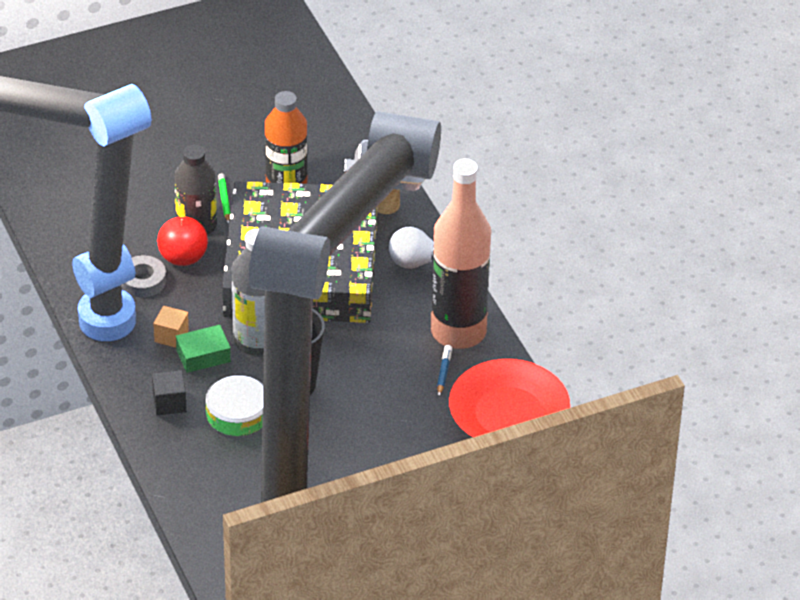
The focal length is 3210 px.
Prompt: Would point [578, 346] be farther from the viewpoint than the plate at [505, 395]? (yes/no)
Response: Yes.

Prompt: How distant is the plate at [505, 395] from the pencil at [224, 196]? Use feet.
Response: 1.8

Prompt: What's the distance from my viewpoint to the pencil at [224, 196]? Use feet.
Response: 15.0

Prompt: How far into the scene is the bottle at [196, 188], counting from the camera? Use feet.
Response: 14.6

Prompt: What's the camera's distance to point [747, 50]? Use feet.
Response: 20.0

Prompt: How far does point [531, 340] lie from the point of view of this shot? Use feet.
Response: 18.1

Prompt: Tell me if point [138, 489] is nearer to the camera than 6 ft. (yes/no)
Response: No.

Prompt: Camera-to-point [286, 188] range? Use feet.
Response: 14.8

